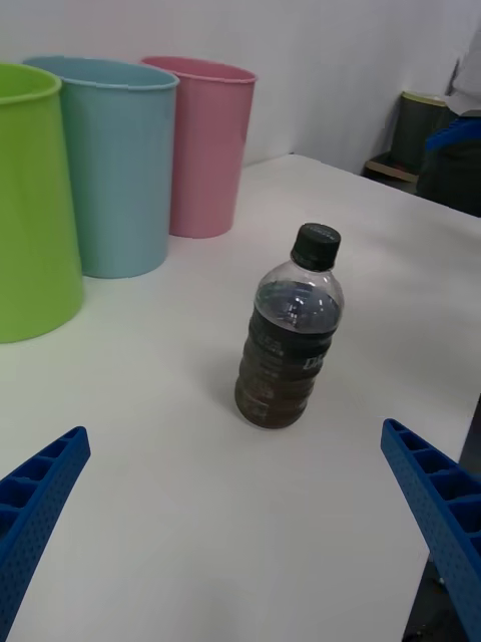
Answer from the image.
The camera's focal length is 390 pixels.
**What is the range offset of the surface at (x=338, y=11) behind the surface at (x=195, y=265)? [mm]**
368 millimeters.

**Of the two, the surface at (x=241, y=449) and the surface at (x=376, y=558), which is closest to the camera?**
The surface at (x=376, y=558).

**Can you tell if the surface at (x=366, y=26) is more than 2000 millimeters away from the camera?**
No.

